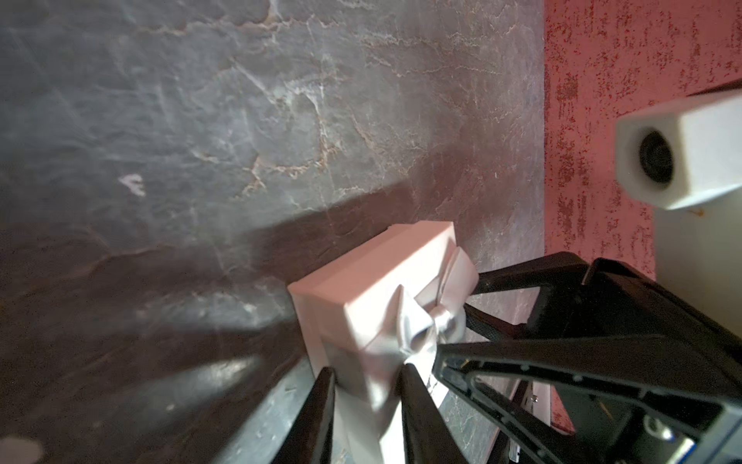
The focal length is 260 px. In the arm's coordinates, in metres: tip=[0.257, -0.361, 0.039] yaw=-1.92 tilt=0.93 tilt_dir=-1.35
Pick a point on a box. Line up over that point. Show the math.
Box: at (373, 289)
Where the gripper would land: (368, 378)
Error right in the image: about -0.006 m
Error up in the image: about 0.033 m
Image right, in the arm's axes = (cos(yaw), sin(yaw)) = (cos(-1.92), sin(-1.92)) = (-0.342, -0.940)
Image up, in the arm's axes = (-sin(yaw), cos(yaw)) = (0.940, -0.342)
Move = error right * image right + error up * image up = -0.006 * (-0.342, -0.940) + 0.033 * (0.940, -0.342) = (0.033, -0.006) m
Target = tip + move = (0.257, -0.361) + (0.033, -0.006) = (0.290, -0.367) m
Length of the move = sqrt(0.033^2 + (-0.006)^2) = 0.034 m
Already lined up (within 0.02 m)? 0.034 >= 0.02, so no
